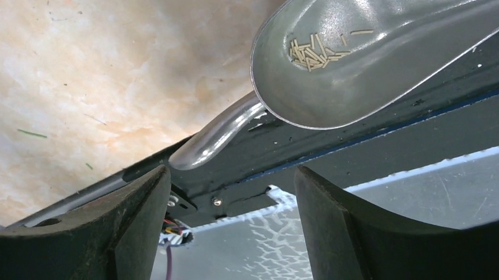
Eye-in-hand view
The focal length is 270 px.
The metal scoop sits 5.3 inches from the gripper's fingertips.
